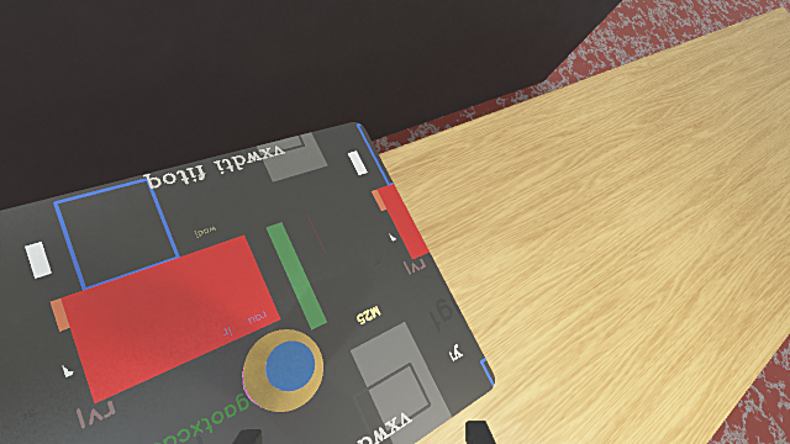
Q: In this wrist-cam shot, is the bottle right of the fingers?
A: nope
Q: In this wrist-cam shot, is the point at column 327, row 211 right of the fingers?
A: nope
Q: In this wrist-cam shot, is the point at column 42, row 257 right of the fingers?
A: nope
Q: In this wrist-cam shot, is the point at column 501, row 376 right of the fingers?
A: yep
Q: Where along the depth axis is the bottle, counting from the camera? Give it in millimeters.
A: roughly 259 mm
